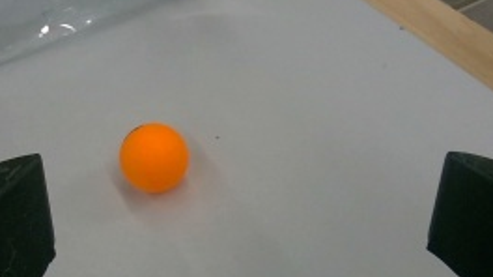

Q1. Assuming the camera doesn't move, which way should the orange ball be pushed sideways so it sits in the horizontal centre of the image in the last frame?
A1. right

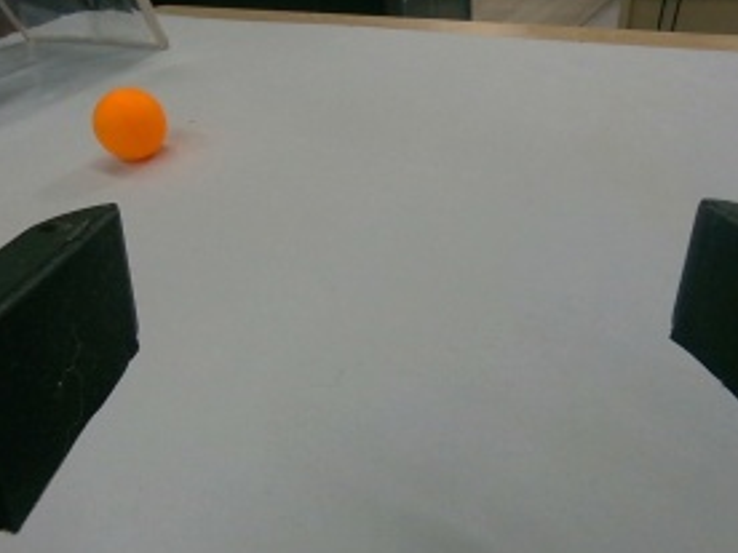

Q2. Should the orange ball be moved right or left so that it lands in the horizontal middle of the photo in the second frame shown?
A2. right

